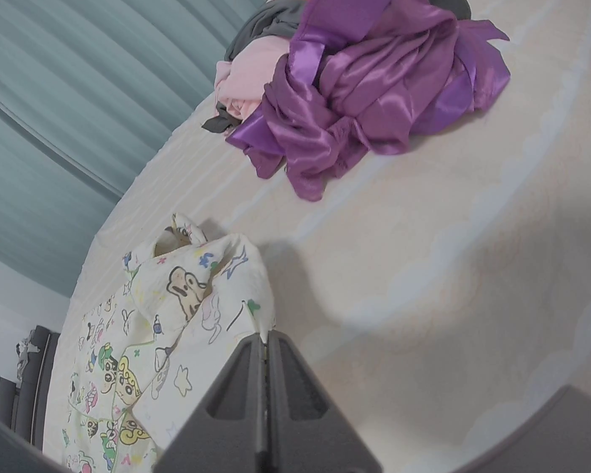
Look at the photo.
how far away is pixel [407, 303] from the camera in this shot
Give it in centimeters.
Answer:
10.2 cm
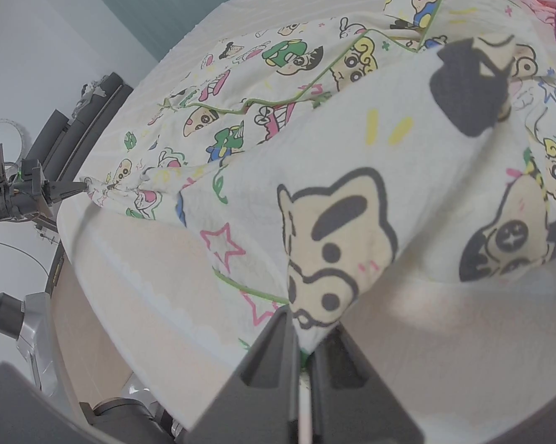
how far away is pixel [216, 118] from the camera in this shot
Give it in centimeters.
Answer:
23.3 cm
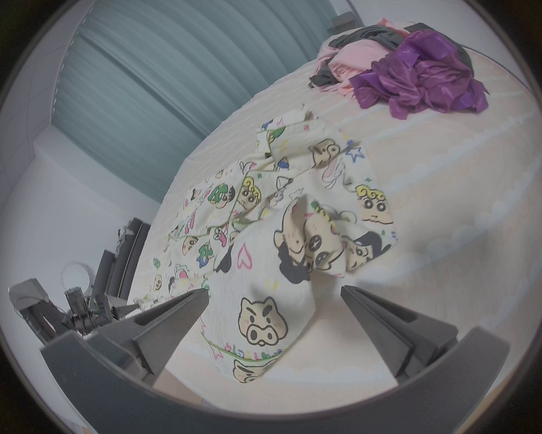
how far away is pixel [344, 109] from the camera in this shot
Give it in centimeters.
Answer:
22.2 cm
